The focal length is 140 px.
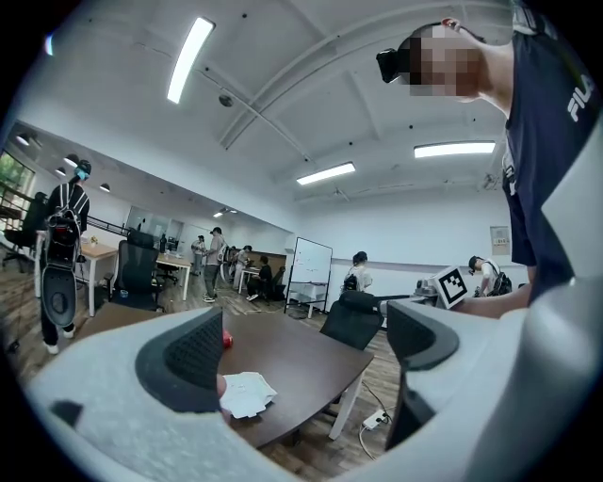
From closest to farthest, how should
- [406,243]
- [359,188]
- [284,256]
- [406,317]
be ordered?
[406,317]
[406,243]
[359,188]
[284,256]

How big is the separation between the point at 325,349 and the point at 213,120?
3.907 meters

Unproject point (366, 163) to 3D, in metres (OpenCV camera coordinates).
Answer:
(1.225, -1.545, 2.598)

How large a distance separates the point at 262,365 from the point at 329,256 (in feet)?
10.479

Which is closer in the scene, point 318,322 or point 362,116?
point 362,116

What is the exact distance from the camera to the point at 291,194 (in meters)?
4.336

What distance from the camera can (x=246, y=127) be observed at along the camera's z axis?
2183 mm

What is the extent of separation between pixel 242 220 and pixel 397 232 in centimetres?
541.9

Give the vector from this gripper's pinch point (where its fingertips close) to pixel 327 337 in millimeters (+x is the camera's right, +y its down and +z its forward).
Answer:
(127, 576, 685)

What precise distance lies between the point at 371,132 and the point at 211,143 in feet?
10.728

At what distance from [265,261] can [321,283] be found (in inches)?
64.75

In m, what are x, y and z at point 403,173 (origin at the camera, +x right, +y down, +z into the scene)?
(2.094, -1.399, 2.561)

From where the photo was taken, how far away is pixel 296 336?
2.488 feet

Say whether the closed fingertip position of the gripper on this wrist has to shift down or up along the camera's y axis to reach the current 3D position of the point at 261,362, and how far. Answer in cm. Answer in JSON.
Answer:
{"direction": "down", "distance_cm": 46.0}

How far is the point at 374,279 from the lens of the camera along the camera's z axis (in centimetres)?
292.7

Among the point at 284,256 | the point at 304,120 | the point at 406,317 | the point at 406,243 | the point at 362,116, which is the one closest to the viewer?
the point at 406,317

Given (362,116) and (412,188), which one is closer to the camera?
(362,116)

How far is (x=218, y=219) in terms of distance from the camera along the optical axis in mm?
5180

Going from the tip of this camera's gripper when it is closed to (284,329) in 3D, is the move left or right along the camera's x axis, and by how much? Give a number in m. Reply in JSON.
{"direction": "left", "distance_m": 0.149}

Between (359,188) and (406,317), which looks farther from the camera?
(359,188)

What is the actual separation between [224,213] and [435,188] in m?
6.630

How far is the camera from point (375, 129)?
1.850m

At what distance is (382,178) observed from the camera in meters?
2.866

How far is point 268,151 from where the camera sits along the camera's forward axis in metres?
2.888

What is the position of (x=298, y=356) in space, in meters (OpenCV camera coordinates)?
(-0.037, 0.555, 0.558)

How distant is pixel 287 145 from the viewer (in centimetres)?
265.8

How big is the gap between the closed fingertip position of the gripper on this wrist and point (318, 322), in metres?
3.256
